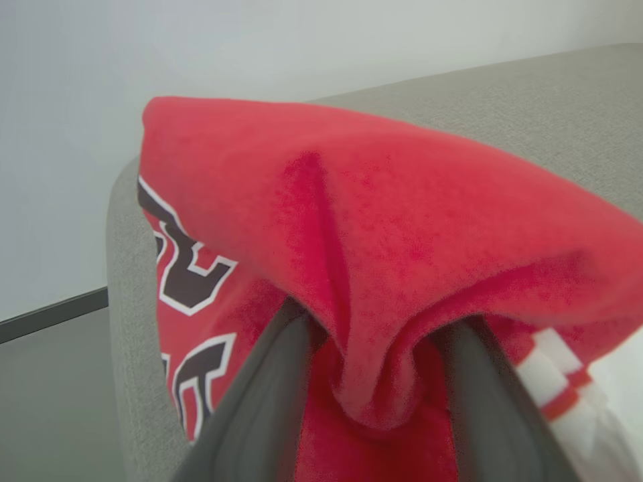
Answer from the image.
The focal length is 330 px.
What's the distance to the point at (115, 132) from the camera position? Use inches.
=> 17.2 inches.
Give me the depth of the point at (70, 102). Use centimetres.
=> 39.3 centimetres.
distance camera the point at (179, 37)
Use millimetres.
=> 375 millimetres.
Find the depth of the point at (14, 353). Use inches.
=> 22.1 inches.
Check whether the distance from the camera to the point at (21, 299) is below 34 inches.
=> Yes.
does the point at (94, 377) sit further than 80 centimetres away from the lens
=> No.
